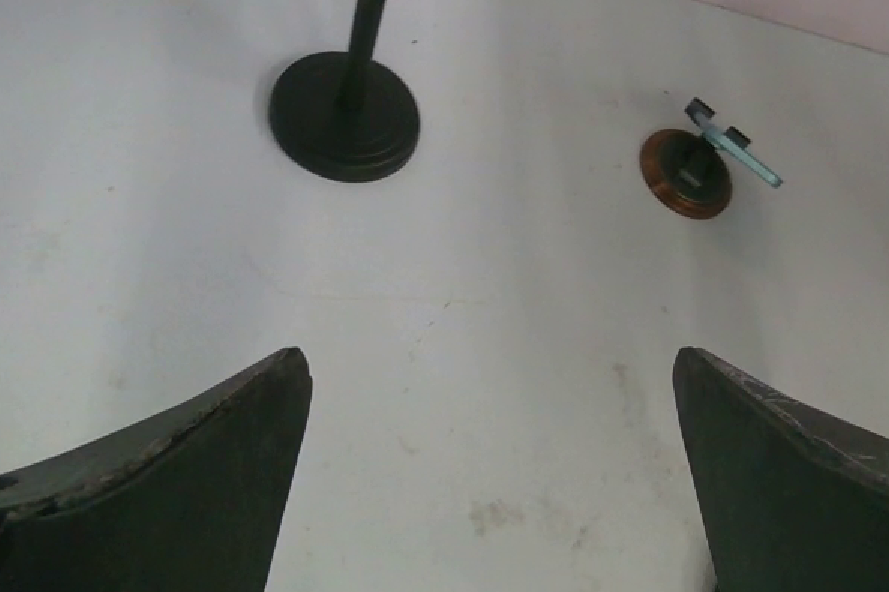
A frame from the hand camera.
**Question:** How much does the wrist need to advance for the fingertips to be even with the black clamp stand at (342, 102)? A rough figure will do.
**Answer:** 13 in.

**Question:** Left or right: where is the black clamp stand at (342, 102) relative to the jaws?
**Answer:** Left.

